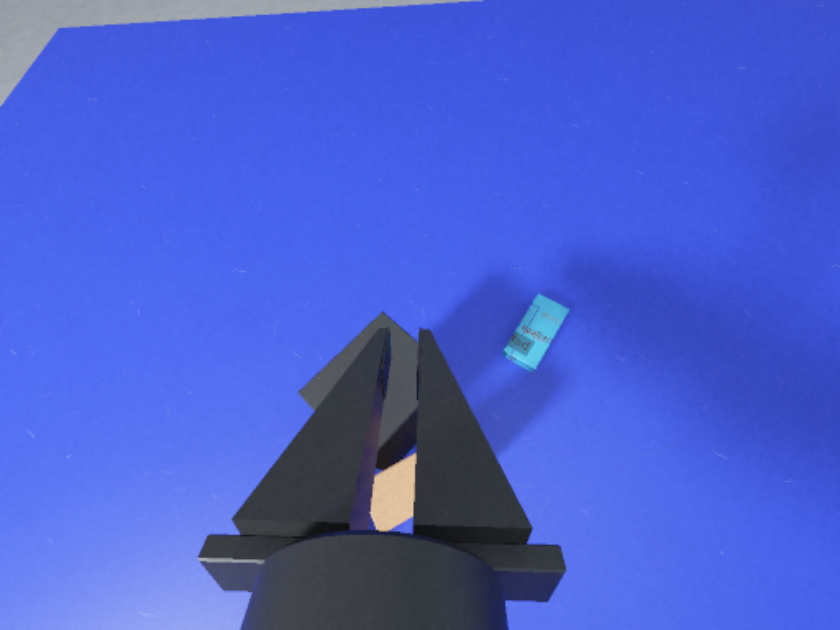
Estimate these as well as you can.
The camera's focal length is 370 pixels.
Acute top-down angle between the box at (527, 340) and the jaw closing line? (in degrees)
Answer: 57°.
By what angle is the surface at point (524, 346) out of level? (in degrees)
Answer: 0°.
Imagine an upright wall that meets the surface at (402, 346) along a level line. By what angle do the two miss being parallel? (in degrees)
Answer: 90°.
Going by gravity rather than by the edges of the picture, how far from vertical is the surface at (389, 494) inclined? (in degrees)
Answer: 90°.
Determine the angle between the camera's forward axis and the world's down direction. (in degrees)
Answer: 25°.
